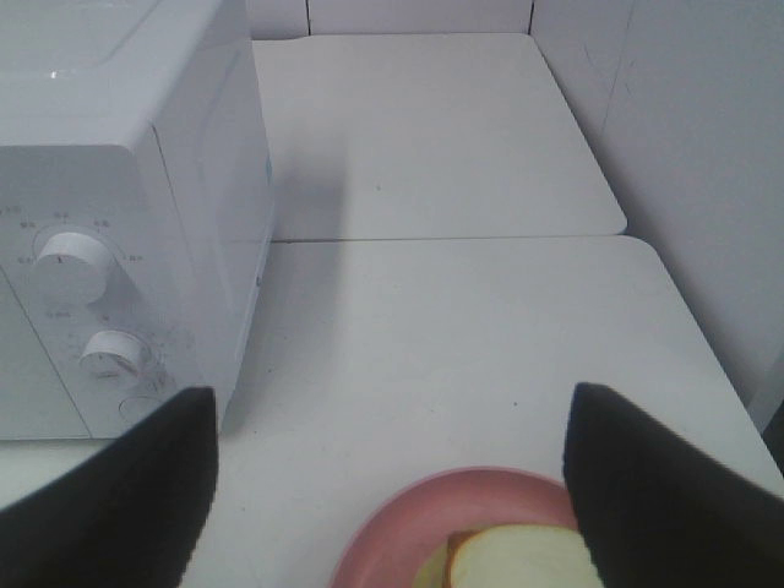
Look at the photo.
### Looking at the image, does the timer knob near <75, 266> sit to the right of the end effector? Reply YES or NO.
NO

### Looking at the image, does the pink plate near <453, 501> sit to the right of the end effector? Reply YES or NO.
YES

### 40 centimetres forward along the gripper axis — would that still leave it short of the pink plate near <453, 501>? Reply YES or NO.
NO

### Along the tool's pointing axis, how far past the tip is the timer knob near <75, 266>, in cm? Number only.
20.4

